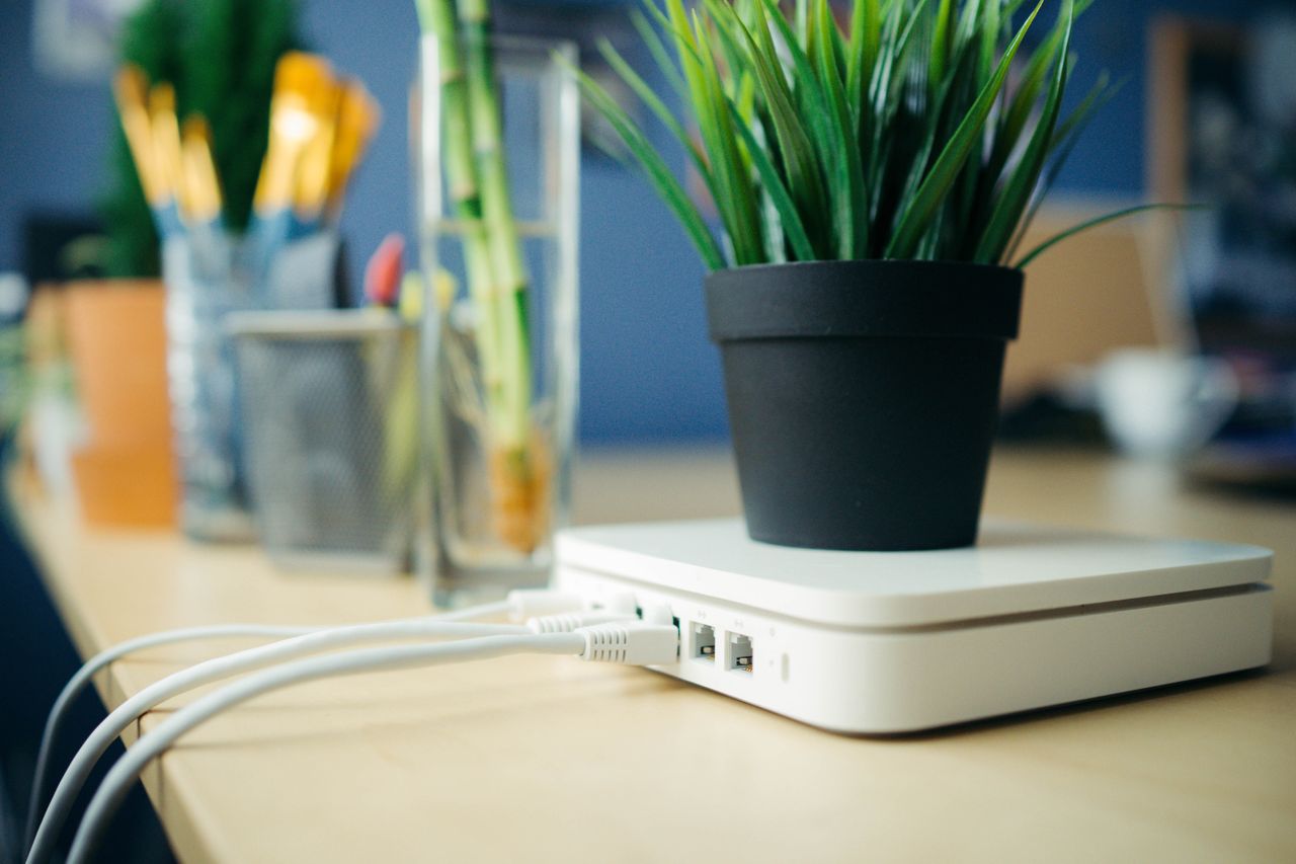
- I'm trying to figure out if the metal mesh holder or the white wireless router is closer to the camera. Which?
= white wireless router
- In this image, which is closer: the black plant pot or the glass vase at pixel [498, 305]?
= black plant pot
- What's the glass vase at pixel [498, 305]'s width (inches)?
= 2.3
- The glass vase at pixel [498, 305]: how long (inches)?
= 8.4
